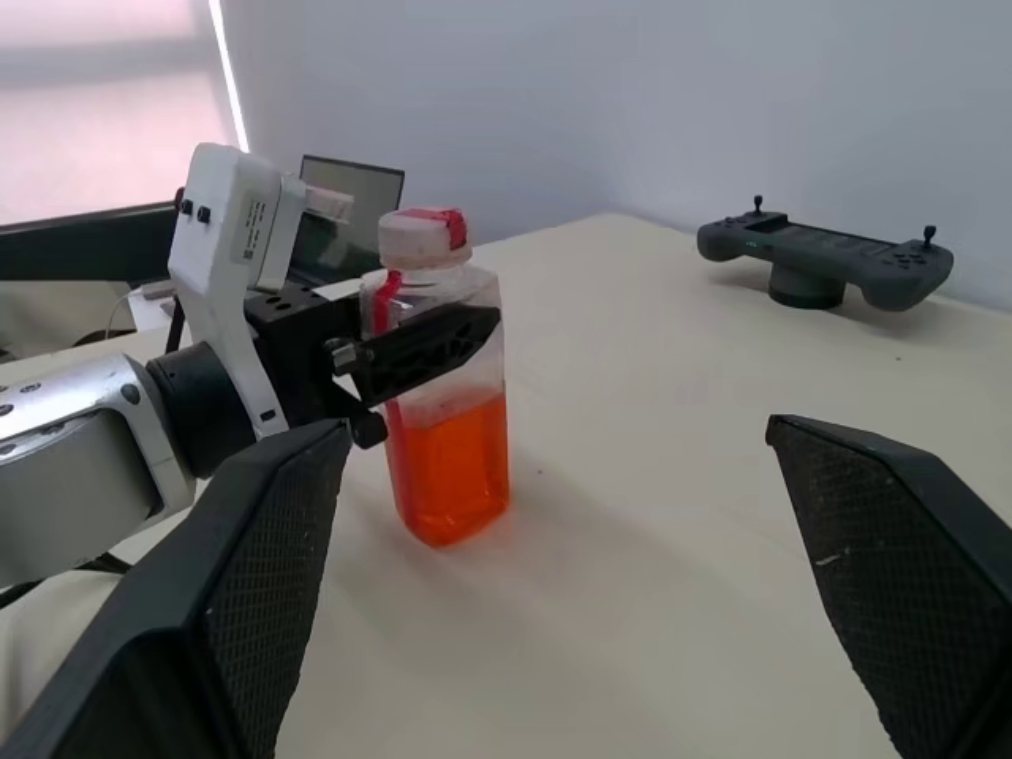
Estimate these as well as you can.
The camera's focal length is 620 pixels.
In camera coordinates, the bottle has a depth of 11.8 in.
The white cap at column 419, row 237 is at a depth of 10.4 in.
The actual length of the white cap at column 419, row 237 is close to 1.5 in.
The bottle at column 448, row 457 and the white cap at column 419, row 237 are 4.1 in apart.
